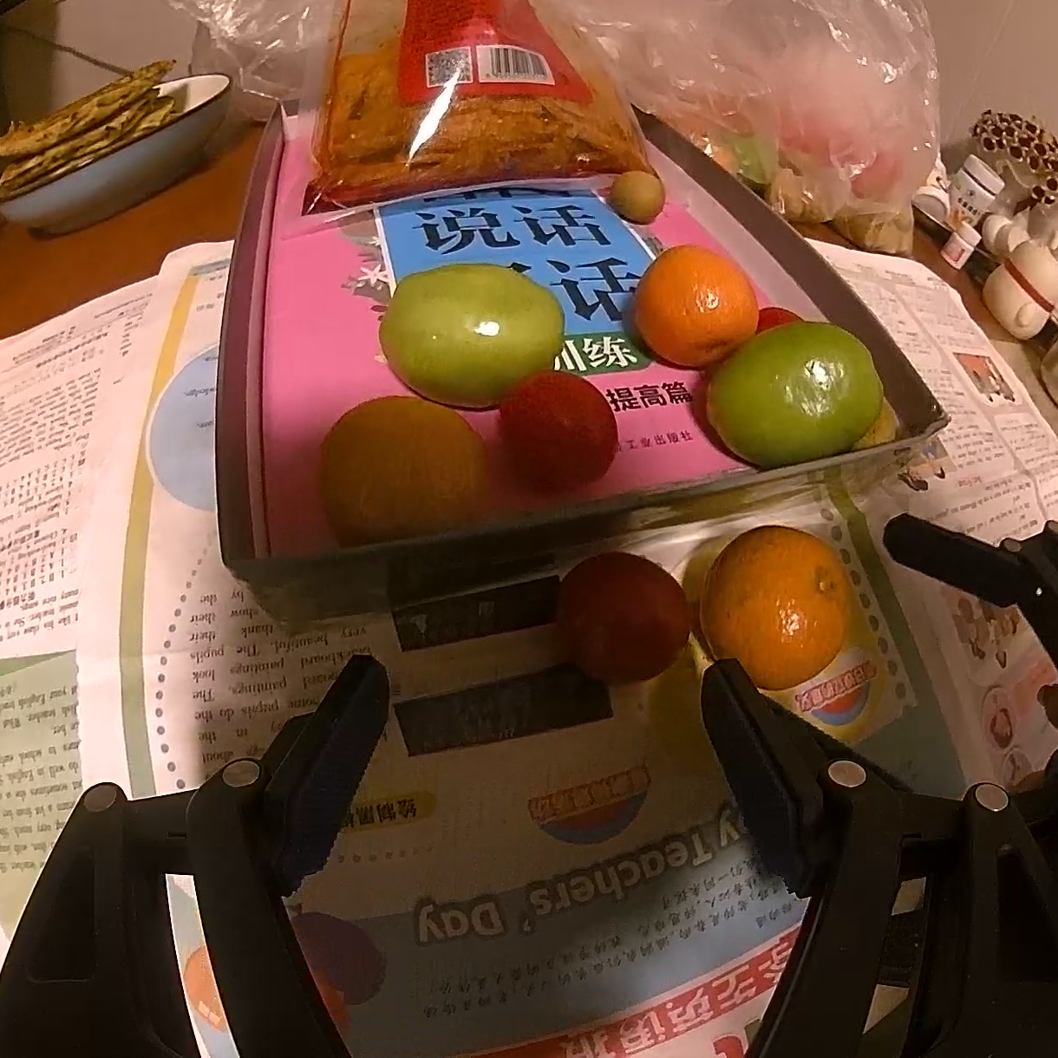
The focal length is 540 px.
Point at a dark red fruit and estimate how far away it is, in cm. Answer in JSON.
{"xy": [622, 617], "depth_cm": 11.3}
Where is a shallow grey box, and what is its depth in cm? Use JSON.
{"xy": [769, 486], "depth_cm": 12.6}
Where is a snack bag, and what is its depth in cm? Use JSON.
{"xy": [466, 79], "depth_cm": 17.4}
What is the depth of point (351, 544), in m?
0.103
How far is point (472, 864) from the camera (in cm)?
10.3
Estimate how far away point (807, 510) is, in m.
0.169
